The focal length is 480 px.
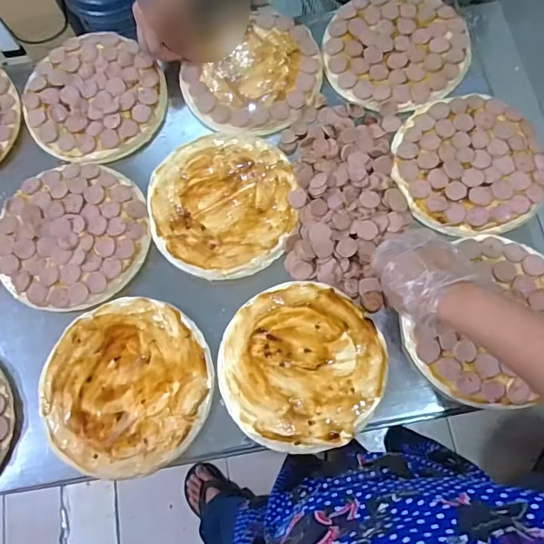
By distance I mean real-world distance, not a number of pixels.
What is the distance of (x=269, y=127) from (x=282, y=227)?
0.16 meters

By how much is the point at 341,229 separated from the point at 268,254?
99mm

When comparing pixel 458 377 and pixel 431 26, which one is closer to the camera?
pixel 458 377

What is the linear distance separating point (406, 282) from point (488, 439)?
3.352 ft

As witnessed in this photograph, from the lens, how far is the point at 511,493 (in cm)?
30.6

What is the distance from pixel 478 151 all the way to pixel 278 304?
329mm

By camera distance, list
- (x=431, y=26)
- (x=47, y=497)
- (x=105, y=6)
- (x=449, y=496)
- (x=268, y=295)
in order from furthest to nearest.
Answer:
(x=105, y=6)
(x=47, y=497)
(x=431, y=26)
(x=268, y=295)
(x=449, y=496)

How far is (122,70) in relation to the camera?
0.69 meters

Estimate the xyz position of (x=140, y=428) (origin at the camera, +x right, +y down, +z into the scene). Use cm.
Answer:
(-15.0, 17.9, 54.3)

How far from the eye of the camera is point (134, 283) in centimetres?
62.5

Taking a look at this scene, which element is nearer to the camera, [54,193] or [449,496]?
[449,496]

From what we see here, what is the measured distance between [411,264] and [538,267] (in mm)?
190

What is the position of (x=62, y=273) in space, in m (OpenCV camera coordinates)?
(-0.266, 0.002, 0.605)

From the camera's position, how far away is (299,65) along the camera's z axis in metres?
0.69

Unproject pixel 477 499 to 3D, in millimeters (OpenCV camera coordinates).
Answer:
(128, 142, 296)

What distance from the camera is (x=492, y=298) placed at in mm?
427

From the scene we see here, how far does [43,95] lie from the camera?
27.01 inches

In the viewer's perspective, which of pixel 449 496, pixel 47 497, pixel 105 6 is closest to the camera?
pixel 449 496

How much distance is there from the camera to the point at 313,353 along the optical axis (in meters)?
0.57

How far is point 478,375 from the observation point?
53.5cm

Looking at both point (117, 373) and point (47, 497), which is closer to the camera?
point (117, 373)

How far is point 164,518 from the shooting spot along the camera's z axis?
1.26 m

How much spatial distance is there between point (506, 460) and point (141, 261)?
3.802 ft
